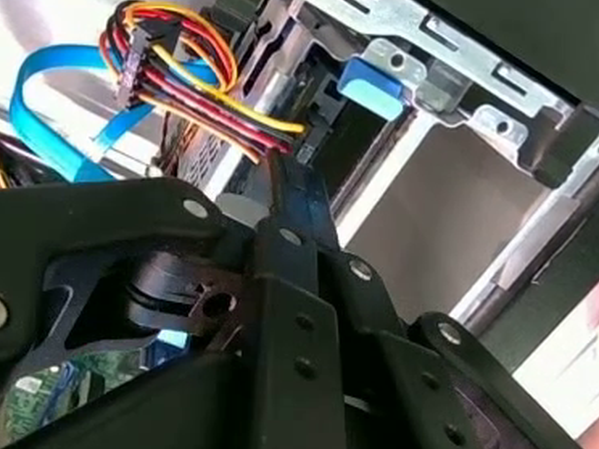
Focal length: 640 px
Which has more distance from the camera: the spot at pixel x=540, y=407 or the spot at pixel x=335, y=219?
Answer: spot at pixel x=335, y=219
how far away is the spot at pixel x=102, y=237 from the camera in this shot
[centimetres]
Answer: 9.4
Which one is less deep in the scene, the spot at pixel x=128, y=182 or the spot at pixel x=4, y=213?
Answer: spot at pixel x=4, y=213
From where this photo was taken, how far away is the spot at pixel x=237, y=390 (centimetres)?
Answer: 8.5
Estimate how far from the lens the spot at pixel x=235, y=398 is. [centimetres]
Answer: 8.3
